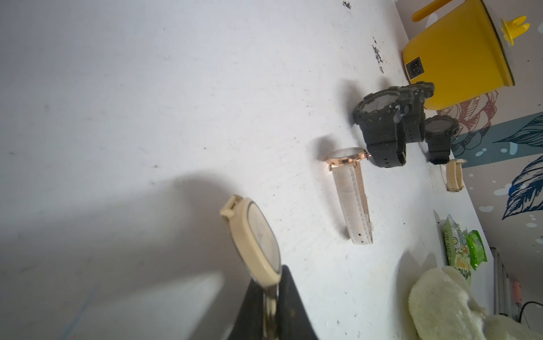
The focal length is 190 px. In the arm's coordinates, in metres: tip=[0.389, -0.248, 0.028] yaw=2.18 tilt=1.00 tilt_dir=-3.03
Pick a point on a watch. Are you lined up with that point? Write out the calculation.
Watch: pixel (442, 128)
Spot straight below the gripper: (260, 272)
Offset right in the image ≈ 0.326 m
Offset up in the image ≈ 0.177 m
Image right, in the arm's axes = (cos(yaw), sin(yaw)) = (cos(2.18), sin(2.18)) = (-0.572, 0.820)
Image up, in the arm's axes = (-sin(yaw), cos(yaw)) = (-0.820, -0.572)
Move = offset right × image right + offset up × image up = 0.326 × (-0.572, 0.820) + 0.177 × (-0.820, -0.572) = (-0.332, 0.166) m
Target = tip + move = (0.389, -0.248) + (-0.332, 0.166) = (0.057, -0.082) m
Length of the move = √((-0.332)² + 0.166²) = 0.371 m
Lined up (within 0.02 m)? 0.371 ≥ 0.02, so no
